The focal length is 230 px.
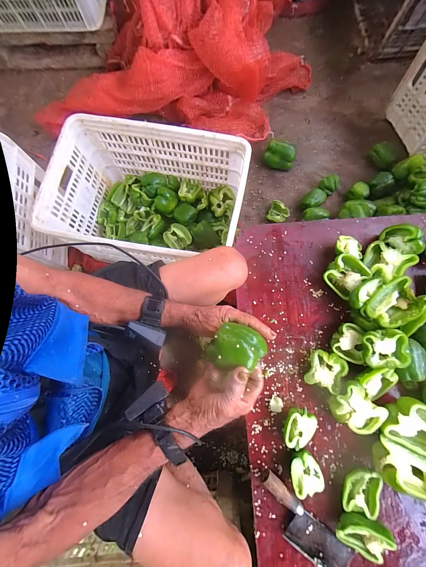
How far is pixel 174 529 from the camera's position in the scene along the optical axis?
37.5cm

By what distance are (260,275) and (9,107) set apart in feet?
5.089

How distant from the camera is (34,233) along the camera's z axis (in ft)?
2.206

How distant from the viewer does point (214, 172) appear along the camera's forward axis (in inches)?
32.19

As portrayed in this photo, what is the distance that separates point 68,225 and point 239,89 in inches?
42.51

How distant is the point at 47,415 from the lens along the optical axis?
322 millimetres

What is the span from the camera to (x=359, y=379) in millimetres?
467

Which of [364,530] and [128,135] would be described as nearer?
[364,530]

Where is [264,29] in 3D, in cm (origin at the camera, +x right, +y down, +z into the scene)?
(32.8, -161.6, 146.2)

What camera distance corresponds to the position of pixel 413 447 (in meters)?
0.454

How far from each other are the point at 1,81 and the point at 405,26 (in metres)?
2.000

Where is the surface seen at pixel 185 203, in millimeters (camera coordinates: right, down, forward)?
(-100, -291, 839)

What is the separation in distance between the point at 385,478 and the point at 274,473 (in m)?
0.205

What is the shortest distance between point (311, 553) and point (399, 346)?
0.446 m

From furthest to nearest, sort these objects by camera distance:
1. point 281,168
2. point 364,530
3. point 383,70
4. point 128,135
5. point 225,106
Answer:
point 383,70 > point 225,106 > point 281,168 > point 128,135 > point 364,530

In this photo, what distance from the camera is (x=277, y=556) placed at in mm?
464

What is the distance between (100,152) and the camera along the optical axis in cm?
80.9

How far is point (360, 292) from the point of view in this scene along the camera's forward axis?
18.57 inches

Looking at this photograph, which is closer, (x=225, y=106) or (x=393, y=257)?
(x=393, y=257)

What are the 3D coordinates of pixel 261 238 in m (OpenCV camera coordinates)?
(0.118, -0.109, 0.564)

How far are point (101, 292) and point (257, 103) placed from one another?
4.457ft

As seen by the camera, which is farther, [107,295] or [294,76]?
[294,76]

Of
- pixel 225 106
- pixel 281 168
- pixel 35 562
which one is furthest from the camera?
pixel 225 106
